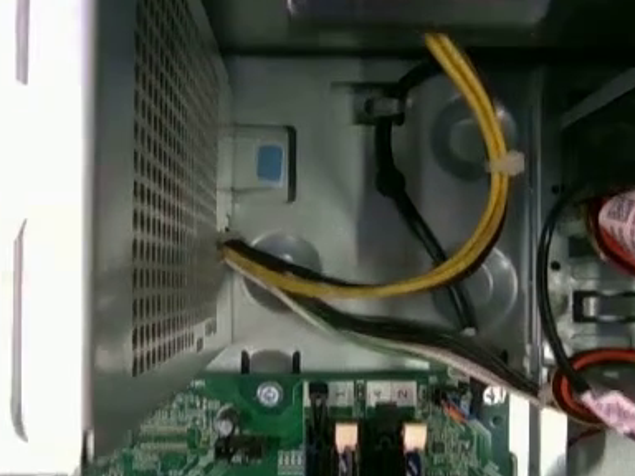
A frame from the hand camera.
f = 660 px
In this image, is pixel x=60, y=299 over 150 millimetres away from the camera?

no

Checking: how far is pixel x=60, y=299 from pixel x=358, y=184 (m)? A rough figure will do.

0.16

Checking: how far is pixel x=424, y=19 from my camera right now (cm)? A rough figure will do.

8

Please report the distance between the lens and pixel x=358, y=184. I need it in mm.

228

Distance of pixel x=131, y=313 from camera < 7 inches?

yes

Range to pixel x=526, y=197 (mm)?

228

